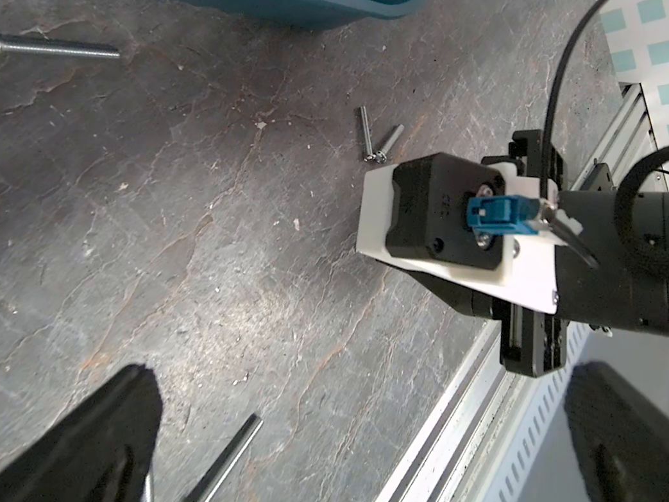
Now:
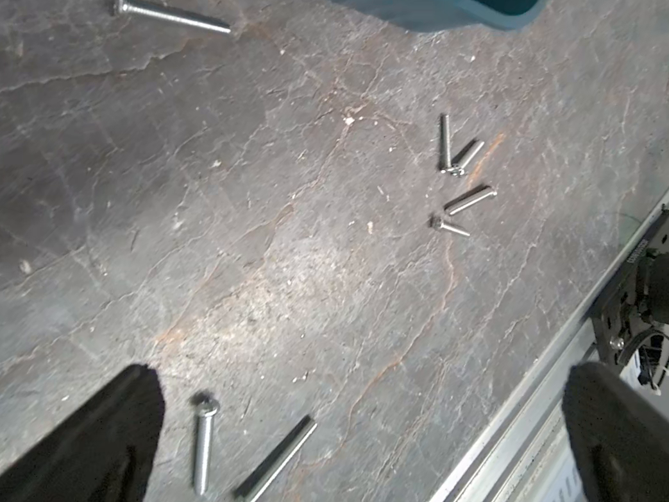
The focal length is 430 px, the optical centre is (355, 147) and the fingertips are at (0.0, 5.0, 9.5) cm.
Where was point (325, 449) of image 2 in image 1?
[276, 443]
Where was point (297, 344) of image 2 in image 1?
[233, 348]
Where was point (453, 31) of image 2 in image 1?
[359, 24]
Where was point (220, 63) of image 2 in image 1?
[114, 87]
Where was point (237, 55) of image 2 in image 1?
[131, 77]
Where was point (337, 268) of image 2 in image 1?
[266, 268]
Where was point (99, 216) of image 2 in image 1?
[0, 255]
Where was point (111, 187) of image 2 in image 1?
[10, 225]
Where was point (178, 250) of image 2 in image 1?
[92, 277]
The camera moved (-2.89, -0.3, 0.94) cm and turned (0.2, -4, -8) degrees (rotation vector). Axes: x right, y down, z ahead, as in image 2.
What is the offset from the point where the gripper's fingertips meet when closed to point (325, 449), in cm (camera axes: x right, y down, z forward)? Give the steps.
Match in image 1: (276, 443)
Lens distortion: small
With the camera's turn undone = (276, 443) rotated by (-0.2, 4, 8) degrees = (267, 430)
Parallax in x = 267 - 325 = -58 px
Pixels from centre = 267 - 355 = -88 px
Depth = (focal length * move right - pixels from centre * move ahead) / parallax = (430 * (-2.89) - (-88) * 0.94) / (-58) = (-1242.7 - (-82.72)) / (-58) = -1159.98 / (-58) = 20.0 cm
Right of the camera ~ -1.4 cm
Down from the camera ~ 13.2 cm
Offset = (right, down, depth) - fingertips = (-1.4, 13.2, 20.0) - (0.0, 5.0, 9.5) = (-1.4, 8.2, 10.5) cm
Would closing now pinch that exact spot? no
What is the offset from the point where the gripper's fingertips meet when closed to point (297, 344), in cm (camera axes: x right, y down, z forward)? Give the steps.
Match in image 1: (233, 348)
Lens distortion: small
With the camera's turn undone = (233, 348) rotated by (-0.2, 4, 8) degrees = (238, 329)
Parallax in x = 238 - 297 = -59 px
Pixels from centre = 238 - 355 = -117 px
Depth = (focal length * move right - pixels from centre * move ahead) / parallax = (430 * (-2.89) - (-117) * 0.94) / (-59) = (-1242.7 - (-109.98)) / (-59) = -1132.72 / (-59) = 19.2 cm
Right of the camera ~ -2.6 cm
Down from the camera ~ 8.2 cm
Offset = (right, down, depth) - fingertips = (-2.6, 8.2, 19.2) - (0.0, 5.0, 9.5) = (-2.6, 3.2, 9.7) cm
Would closing now pinch that exact spot? no
